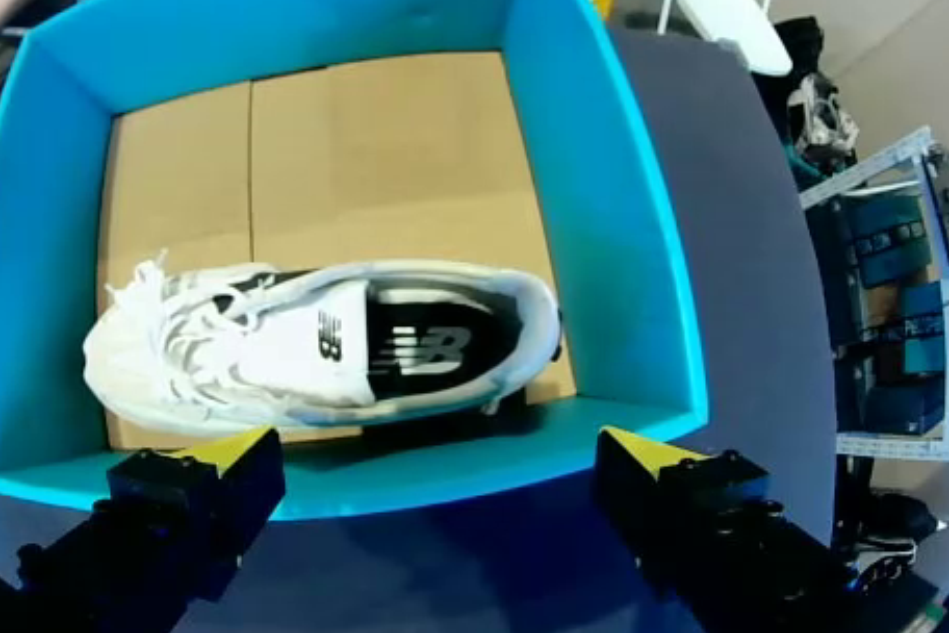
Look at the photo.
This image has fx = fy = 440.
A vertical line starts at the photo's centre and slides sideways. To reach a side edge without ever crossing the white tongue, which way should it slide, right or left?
right
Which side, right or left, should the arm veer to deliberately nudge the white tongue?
left
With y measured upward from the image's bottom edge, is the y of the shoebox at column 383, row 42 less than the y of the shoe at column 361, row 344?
no
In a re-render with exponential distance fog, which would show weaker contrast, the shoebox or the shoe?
the shoebox
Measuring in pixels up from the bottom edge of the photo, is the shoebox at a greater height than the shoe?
yes
